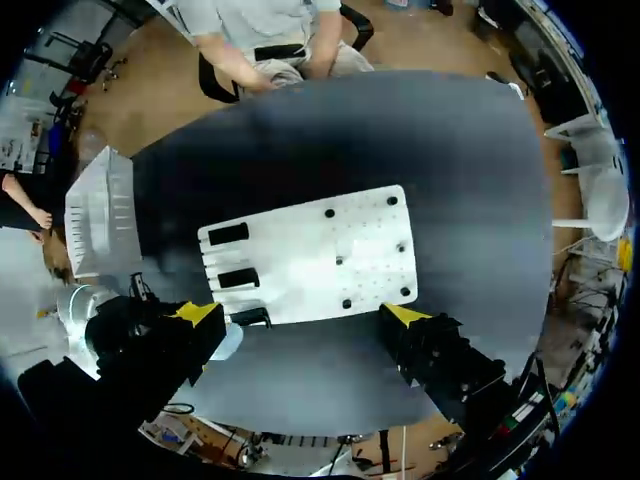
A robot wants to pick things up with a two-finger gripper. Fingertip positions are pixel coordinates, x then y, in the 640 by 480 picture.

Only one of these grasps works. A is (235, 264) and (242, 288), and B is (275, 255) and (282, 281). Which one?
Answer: A

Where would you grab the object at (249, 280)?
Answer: [[240, 260], [247, 290]]

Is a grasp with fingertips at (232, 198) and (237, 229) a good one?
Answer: No

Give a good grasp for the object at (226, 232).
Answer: [[229, 218], [234, 249]]

